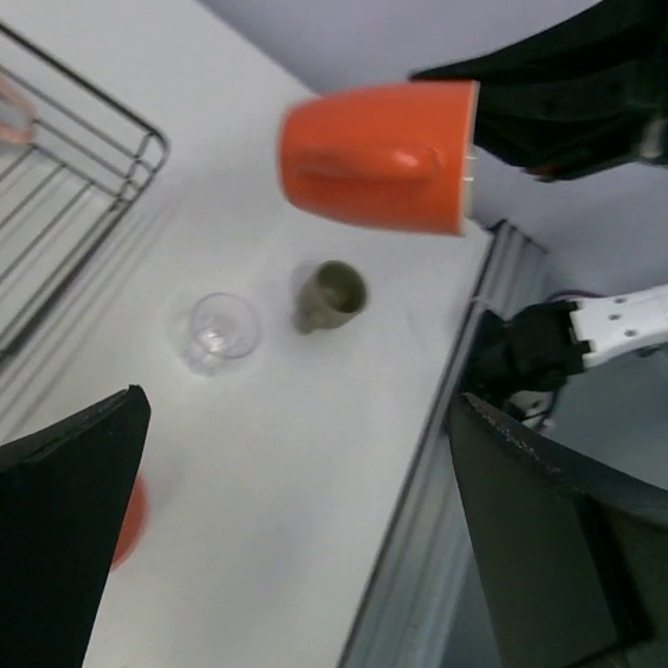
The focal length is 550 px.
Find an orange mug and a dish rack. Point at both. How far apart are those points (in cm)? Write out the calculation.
Orange mug: at (369, 156), depth ≈ 27.3 cm
Dish rack: at (14, 221), depth ≈ 49.7 cm
Gap across the image ≈ 30.5 cm
Depth gap = 49.7 - 27.3 = 22.4 cm
Straight-line distance = √(gap across the image² + depth gap²) = √(30.5² + 22.4²) = 37.8 cm
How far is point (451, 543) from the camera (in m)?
0.570
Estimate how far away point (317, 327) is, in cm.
58.6
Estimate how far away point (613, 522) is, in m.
0.068
